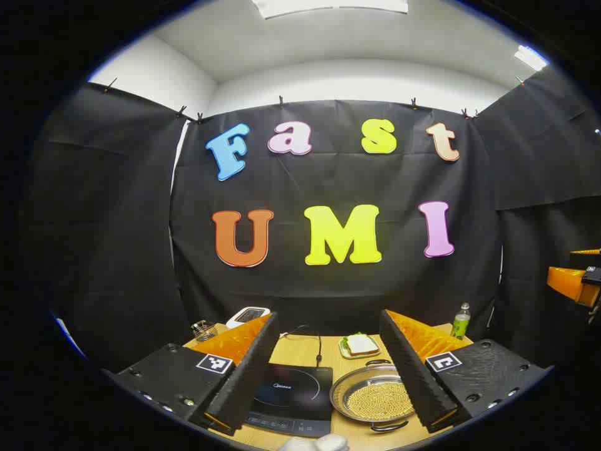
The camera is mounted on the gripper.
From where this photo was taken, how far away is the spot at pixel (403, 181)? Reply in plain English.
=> The spot at pixel (403, 181) sits 82.4 cm from the camera.
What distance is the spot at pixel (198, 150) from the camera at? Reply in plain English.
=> The photo places the spot at pixel (198, 150) at a depth of 97.2 cm.
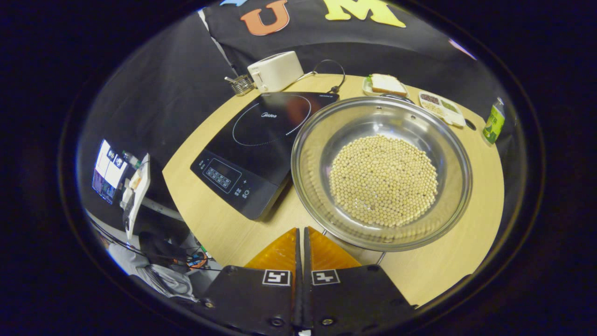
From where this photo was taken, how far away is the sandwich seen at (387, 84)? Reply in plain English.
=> The sandwich seen at (387, 84) sits 32.9 cm from the camera.
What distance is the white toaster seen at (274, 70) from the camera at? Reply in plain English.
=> The photo places the white toaster seen at (274, 70) at a depth of 41.6 cm.
